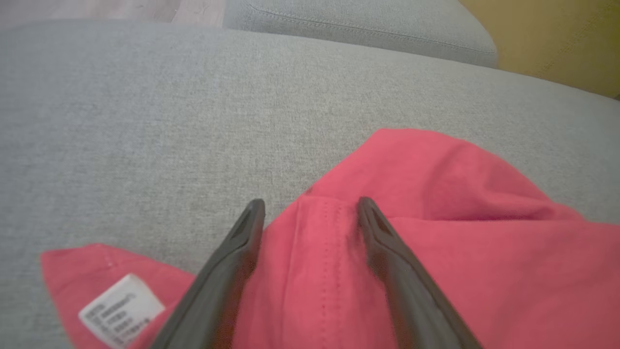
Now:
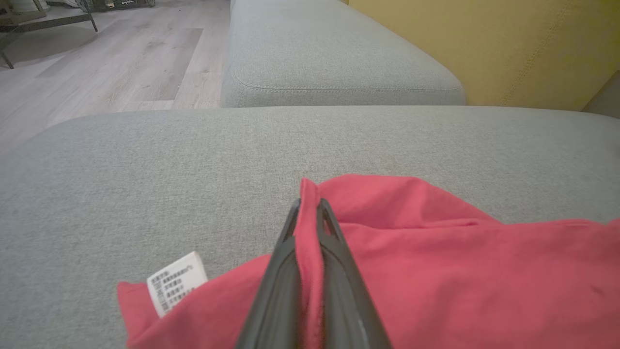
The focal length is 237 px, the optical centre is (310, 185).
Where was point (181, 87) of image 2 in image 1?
[178, 12]
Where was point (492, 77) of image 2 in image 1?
[532, 45]
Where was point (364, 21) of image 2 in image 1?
out of view
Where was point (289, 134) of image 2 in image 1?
[306, 67]
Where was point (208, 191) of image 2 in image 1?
[201, 121]
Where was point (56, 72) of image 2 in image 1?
out of view
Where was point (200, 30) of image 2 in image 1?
out of view
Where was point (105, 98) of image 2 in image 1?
[92, 15]
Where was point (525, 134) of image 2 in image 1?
[568, 111]
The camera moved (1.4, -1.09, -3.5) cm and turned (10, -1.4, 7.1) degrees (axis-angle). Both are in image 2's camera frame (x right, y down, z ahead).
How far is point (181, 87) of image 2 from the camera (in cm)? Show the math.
Match in image 1: (178, 12)
Lens distortion: small
Without the rotation = (178, 12) rotated by (-10, 1.4, -7.1) degrees = (182, 85)
Parallax in y = 85 - 87 = -2 px, too small to triangulate
Depth ≈ 111.7 cm
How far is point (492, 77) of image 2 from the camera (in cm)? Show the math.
Match in image 1: (532, 45)
Lens distortion: too large to triangulate
Depth ≈ 53.5 cm
